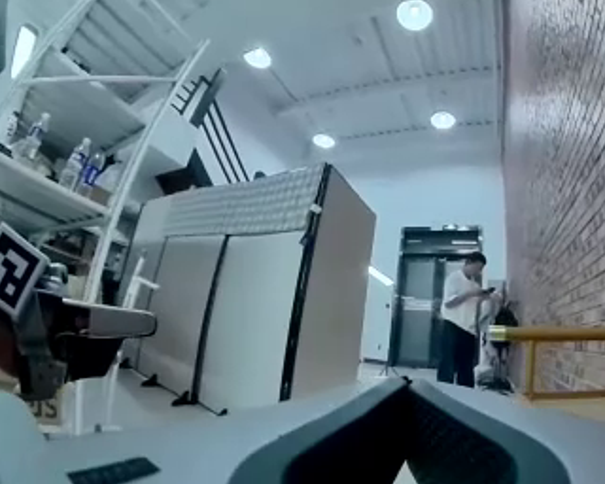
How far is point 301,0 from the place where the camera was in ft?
5.195

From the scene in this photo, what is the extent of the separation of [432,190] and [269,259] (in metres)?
5.263

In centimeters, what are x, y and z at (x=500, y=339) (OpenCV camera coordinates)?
(35.2, 19.0, 42.6)

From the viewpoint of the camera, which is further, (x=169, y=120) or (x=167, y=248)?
(x=169, y=120)

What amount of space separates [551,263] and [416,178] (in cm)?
535.4

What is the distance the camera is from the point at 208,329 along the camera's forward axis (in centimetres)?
217.4

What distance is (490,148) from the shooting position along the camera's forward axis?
5.419 meters

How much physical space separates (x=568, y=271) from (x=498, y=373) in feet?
8.418

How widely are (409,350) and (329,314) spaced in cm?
421.7

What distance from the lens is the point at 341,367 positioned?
2.026 meters

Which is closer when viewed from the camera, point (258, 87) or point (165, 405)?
point (165, 405)

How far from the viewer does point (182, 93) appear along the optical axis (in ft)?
14.037

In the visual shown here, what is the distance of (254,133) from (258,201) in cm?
479.0

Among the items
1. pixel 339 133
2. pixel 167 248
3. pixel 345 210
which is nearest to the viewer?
pixel 345 210

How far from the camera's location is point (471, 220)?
5.254m

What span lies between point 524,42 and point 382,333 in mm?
5273

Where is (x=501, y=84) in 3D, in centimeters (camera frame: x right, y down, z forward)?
(341.9, -301.0, 392.2)

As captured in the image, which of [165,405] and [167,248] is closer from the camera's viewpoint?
[165,405]

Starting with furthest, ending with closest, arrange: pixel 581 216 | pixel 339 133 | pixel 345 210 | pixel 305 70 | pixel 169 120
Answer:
1. pixel 339 133
2. pixel 305 70
3. pixel 169 120
4. pixel 345 210
5. pixel 581 216

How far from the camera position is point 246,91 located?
6215 mm

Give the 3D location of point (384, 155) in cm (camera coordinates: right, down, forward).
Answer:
(202.0, -225.0, 700.3)

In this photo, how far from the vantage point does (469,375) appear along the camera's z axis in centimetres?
191.8

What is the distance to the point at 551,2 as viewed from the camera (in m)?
0.856
